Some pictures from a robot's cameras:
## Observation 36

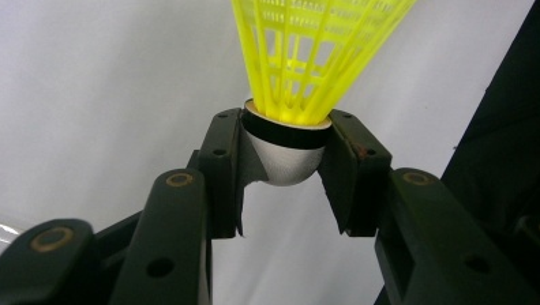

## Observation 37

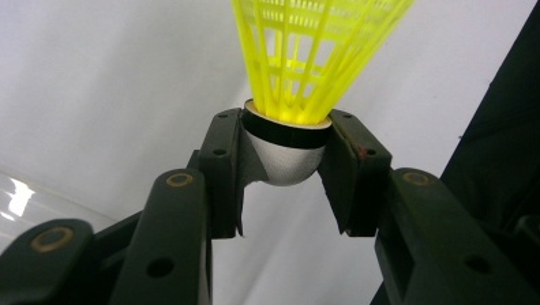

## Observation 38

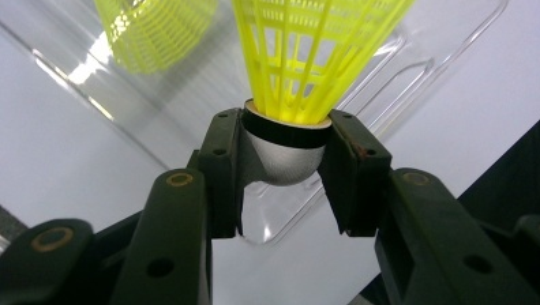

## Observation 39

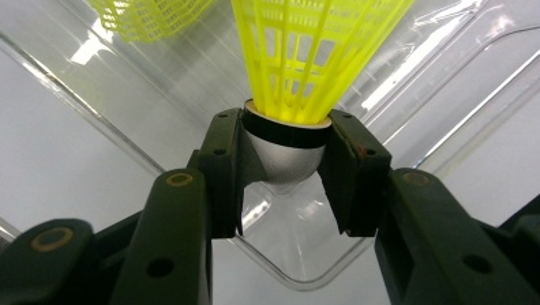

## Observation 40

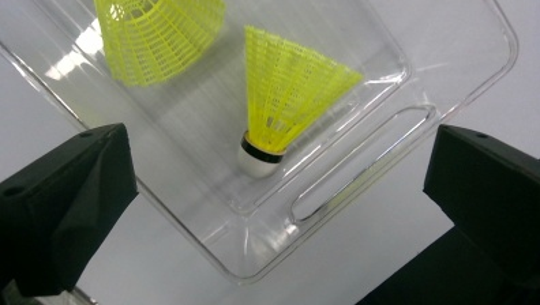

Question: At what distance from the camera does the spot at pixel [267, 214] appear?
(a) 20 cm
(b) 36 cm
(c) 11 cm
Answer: (a) 20 cm

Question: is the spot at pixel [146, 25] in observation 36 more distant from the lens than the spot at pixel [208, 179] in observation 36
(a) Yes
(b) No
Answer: (a) Yes

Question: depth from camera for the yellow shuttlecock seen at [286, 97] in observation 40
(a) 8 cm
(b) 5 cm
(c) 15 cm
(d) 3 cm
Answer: (c) 15 cm

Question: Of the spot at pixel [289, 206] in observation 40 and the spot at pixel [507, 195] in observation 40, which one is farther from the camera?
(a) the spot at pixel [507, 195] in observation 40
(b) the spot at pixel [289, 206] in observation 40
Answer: (b) the spot at pixel [289, 206] in observation 40

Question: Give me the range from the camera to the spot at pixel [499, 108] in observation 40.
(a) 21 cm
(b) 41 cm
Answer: (a) 21 cm

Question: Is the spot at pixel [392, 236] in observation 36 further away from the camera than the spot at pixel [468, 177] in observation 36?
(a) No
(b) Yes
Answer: (a) No

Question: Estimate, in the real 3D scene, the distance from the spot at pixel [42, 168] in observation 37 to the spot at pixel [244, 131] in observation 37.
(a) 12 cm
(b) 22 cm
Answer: (a) 12 cm

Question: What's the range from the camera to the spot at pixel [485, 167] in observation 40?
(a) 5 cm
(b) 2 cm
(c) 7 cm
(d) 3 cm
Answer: (c) 7 cm

